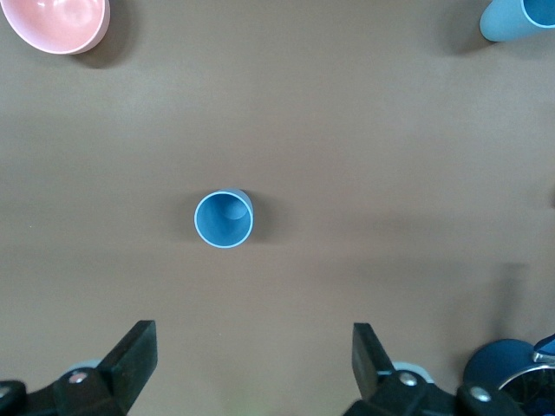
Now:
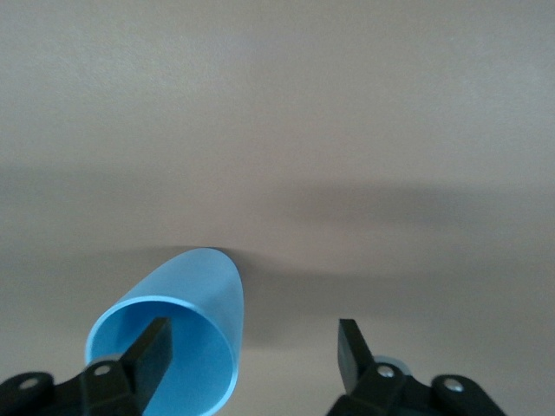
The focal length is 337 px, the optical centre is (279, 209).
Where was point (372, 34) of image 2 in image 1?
[308, 86]
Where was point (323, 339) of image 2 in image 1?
[293, 236]
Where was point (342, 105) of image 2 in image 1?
[296, 118]
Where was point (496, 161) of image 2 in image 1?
[370, 143]
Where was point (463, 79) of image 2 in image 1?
[351, 105]
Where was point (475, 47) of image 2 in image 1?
[355, 91]
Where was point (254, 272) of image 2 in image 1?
[257, 200]
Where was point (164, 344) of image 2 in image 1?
on the gripper
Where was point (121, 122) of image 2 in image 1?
[194, 128]
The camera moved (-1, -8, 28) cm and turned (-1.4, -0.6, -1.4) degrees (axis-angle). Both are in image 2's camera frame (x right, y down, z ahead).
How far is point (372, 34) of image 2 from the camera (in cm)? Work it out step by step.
Match in image 1: (308, 86)
Lens distortion: small
With the camera's turn undone = (308, 86) rotated by (1.4, 0.6, 1.4) degrees = (315, 77)
Parallax in x = 315 - 372 = -57 px
Pixels from centre = 315 - 279 = 36 px
Depth = (focal length * move right - pixels from centre * move ahead) / parallax = (337 * (-1) - 36 * 28) / (-57) = (-337 - 1008) / (-57) = -1345 / (-57) = 23.6 cm
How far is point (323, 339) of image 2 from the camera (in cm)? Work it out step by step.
Match in image 1: (293, 236)
Lens distortion: small
With the camera's turn undone = (293, 236) rotated by (1.4, 0.6, 1.4) degrees = (296, 228)
Parallax in y = 228 - 339 = -111 px
Pixels from centre = 228 - 209 = 19 px
Depth = (focal length * move down - pixels from centre * move ahead) / parallax = (337 * (-8) - 19 * 28) / (-111) = (-2696 - 532) / (-111) = -3228 / (-111) = 29.1 cm
